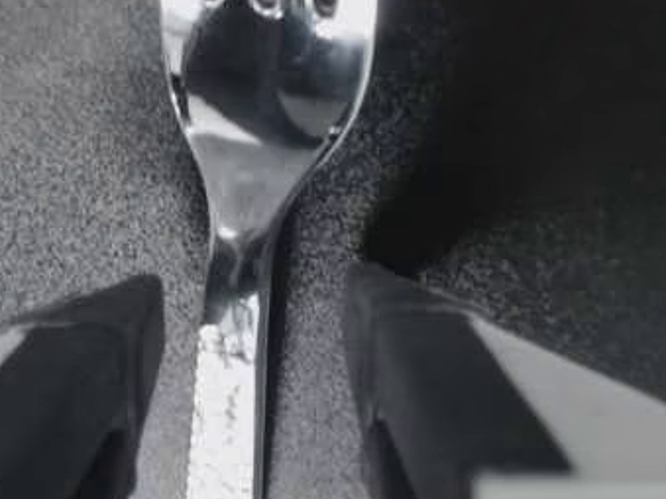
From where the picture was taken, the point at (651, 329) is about 15.7 centimeters away.
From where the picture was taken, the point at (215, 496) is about 17.4 centimeters away.
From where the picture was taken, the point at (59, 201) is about 16.3 centimeters away.
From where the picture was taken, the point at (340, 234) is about 15.8 centimeters away.
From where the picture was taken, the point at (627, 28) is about 14.2 centimeters away.
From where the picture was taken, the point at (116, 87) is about 15.4 centimeters away.
